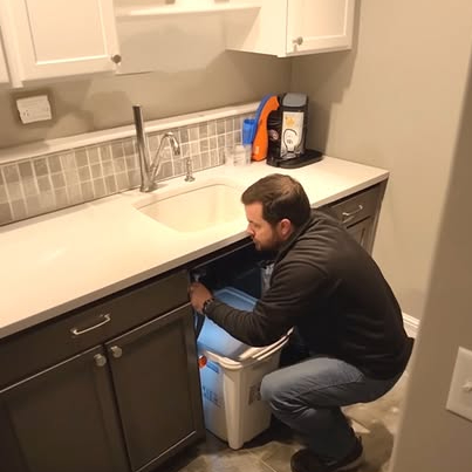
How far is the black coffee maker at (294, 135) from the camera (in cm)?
261.5
